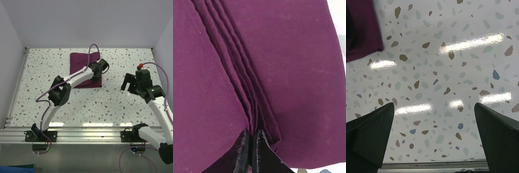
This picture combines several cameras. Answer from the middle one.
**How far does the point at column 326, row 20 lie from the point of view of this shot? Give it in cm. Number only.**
13.5

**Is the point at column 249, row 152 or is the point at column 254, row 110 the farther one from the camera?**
point at column 254, row 110

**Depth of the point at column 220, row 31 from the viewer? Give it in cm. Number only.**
14.2

